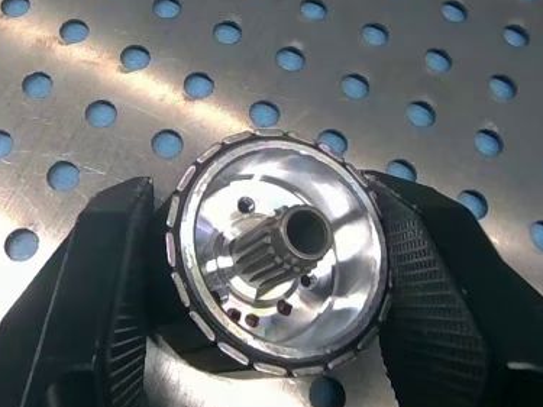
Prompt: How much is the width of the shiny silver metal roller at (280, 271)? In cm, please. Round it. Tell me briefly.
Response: To grasp the shiny silver metal roller at (280, 271), the gripper must open about 4 centimeters.

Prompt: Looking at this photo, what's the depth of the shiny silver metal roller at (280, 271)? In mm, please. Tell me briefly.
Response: The shiny silver metal roller at (280, 271) sits 86 millimeters from the camera.

